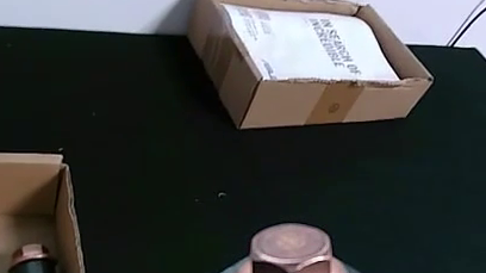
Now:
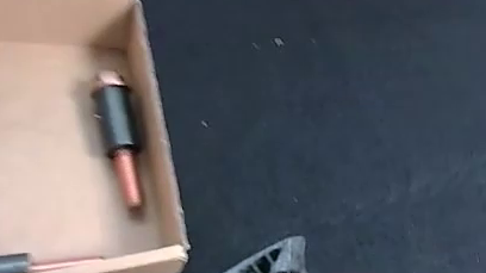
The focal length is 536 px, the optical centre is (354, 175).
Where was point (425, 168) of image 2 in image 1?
out of view
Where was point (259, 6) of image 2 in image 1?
[200, 158]
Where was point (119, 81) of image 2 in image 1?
[43, 254]
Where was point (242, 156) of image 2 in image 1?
out of view
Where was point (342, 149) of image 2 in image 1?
out of view
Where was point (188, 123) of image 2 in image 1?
out of view
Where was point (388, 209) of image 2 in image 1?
out of view
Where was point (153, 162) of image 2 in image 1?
out of view
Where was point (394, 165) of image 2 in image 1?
out of view
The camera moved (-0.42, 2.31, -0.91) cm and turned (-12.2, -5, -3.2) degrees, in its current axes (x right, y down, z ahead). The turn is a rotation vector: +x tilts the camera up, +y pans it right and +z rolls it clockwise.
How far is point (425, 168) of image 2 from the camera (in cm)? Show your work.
Match in image 1: out of view, so can't triangulate
Depth by eye ≈ 37.1 cm
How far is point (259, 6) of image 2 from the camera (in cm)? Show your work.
Match in image 1: (200, 158)
Lens distortion: small
With the camera's turn undone = (200, 158) rotated by (12.2, 5, 3.2) degrees = (250, 35)
Shift in y = 35 - 6 = 29 px
Pixels from centre = 35 - 175 = -140 px
Depth = (focal length × move down - pixels from centre × move ahead) / shift = (536 × 2.31 - (-140) × (-0.91)) / 29 = (1238.16 - 127.4) / 29 = 1110.76 / 29 = 38.3 cm
